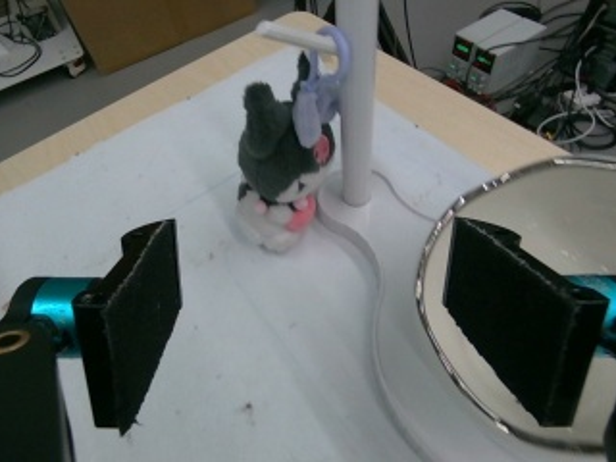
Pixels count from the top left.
| depth reading for the plush toy at column 276, row 193 (inches) | 10 |
| depth reading for the stand post at column 357, row 106 (inches) | 9 |
| depth reading for the spot at pixel column 251, row 295 (inches) | 11 |
| depth reading for the spot at pixel column 199, row 77 (inches) | 19 |
| depth reading for the spot at pixel column 120, row 233 (inches) | 13 |
